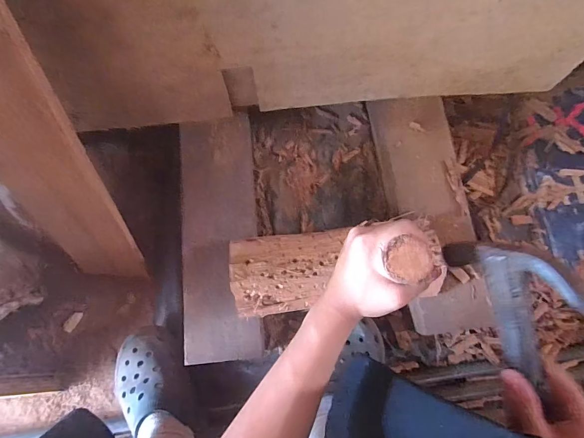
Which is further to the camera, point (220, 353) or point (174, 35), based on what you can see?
point (220, 353)

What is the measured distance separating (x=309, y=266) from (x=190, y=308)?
19.8cm

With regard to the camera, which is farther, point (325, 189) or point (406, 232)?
point (325, 189)

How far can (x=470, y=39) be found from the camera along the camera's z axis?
0.499 m

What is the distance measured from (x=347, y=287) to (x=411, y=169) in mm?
350

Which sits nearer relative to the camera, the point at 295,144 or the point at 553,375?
the point at 553,375

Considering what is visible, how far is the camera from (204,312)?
1.766ft

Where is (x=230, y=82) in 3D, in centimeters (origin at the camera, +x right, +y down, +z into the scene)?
(-9.2, -20.5, 53.0)

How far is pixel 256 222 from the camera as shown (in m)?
0.631

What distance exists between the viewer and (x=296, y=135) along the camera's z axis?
67.5cm

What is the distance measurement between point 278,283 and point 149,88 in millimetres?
339

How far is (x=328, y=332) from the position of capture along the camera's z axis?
30.9cm

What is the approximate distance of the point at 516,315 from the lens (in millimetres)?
307

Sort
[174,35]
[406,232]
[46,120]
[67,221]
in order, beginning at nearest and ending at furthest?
1. [406,232]
2. [46,120]
3. [174,35]
4. [67,221]

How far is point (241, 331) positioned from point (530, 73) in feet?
2.057

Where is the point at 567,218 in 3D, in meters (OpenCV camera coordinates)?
(0.512, 0.000, 0.656)

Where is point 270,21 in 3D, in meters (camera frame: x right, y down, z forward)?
(-0.026, -0.240, 0.429)

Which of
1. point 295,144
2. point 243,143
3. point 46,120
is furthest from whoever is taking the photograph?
point 295,144

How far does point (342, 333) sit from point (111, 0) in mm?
420

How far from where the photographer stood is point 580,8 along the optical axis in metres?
0.460

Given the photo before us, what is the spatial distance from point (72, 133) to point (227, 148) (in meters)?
0.256

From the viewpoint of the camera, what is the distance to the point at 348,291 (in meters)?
0.318

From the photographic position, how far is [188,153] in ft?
1.913
